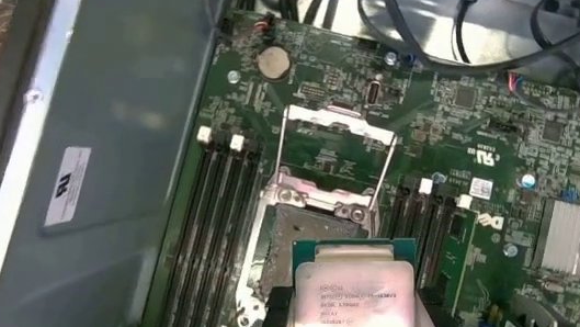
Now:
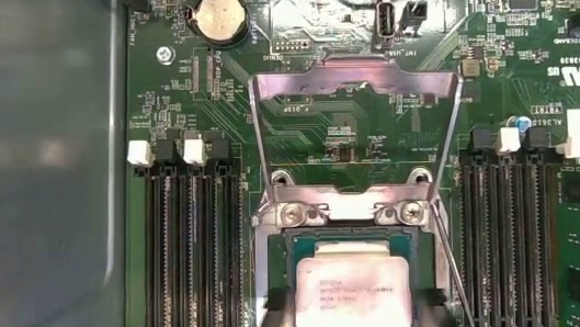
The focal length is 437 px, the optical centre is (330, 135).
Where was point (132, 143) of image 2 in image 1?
[201, 127]
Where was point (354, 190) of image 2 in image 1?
[327, 189]
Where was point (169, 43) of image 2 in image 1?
[237, 69]
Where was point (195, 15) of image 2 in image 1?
[258, 58]
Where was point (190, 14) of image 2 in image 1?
[255, 56]
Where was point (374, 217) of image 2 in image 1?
[334, 211]
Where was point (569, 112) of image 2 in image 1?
[474, 179]
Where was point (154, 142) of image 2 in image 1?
[214, 129]
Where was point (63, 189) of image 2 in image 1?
[160, 145]
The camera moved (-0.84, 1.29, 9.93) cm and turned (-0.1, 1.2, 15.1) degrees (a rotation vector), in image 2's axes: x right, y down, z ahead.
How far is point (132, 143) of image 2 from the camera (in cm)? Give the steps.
Match in image 1: (201, 127)
Lens distortion: small
Without the rotation = (201, 127) rotated by (0.1, -1.2, -15.1) degrees = (193, 161)
Disparity in x = 193 - 132 = 61 px
Pixels from centre = 193 - 330 = -137 px
Depth = (focal length × move right - pixels from centre × move ahead) / disparity = (437 × (-0.84) - (-137) × 9.93) / 61 = (-367.08 - (-1360.41)) / 61 = 993.33 / 61 = 16.3 cm
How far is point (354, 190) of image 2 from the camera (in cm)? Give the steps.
Match in image 1: (327, 189)
Lens distortion: small
Without the rotation = (327, 189) rotated by (0.1, -1.2, -15.1) degrees = (332, 188)
Disparity in x = 332 - 354 = -22 px
Pixels from centre = 332 - 330 = 2 px
Depth = (focal length × move right - pixels from centre × move ahead) / disparity = (437 × (-0.84) - 2 × 9.93) / (-22) = (-367.08 - 19.86) / (-22) = -386.94 / (-22) = 17.6 cm
